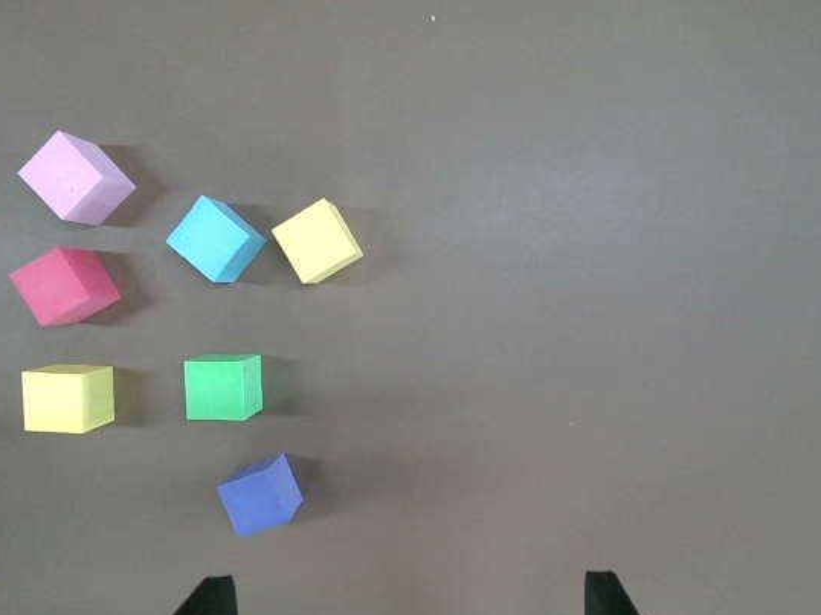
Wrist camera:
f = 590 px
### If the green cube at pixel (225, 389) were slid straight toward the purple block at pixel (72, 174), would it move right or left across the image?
Left

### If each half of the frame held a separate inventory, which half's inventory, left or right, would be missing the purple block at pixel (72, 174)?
Right

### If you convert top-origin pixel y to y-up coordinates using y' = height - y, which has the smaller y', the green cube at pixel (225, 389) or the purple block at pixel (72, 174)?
The green cube

